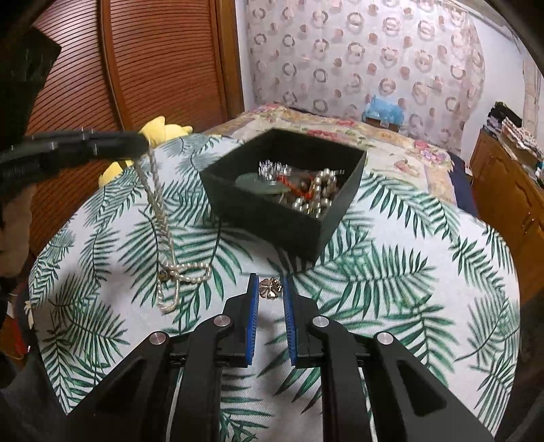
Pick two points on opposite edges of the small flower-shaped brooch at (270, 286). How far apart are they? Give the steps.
Real span ≈ 1.3 cm
Opposite edges: (270, 277), (270, 299)
Span in pixels = 299 - 277 = 22 px
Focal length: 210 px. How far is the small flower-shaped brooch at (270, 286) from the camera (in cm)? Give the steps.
Depth = focal length * real span / span in pixels = 210 * 1.3 / 22 = 12.4 cm
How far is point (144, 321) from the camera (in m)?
0.149
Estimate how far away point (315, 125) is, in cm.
114.6
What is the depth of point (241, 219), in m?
0.199
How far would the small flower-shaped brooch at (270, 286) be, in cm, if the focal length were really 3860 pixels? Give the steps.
Depth = focal length * real span / span in pixels = 3860 * 1.3 / 22 = 228.1 cm
